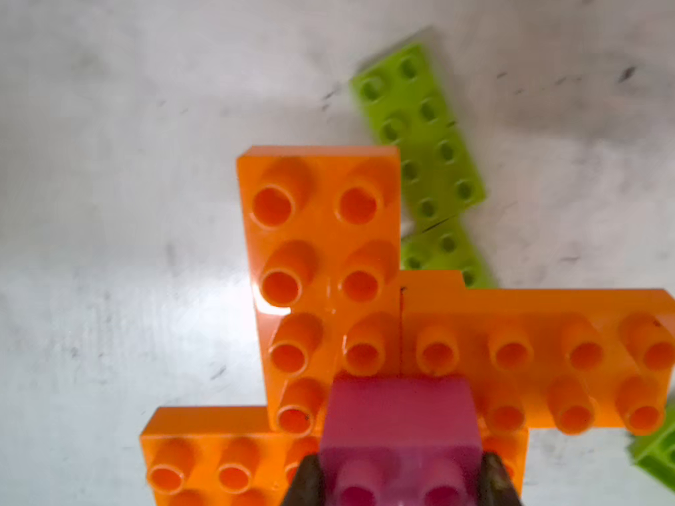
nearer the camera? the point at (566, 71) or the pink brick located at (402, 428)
the pink brick located at (402, 428)
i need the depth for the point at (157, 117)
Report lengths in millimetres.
204 mm
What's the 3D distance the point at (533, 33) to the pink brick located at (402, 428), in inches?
5.9 in
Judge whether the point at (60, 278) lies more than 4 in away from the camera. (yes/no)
yes
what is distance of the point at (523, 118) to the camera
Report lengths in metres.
0.174 m
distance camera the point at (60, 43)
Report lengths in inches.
8.0 in
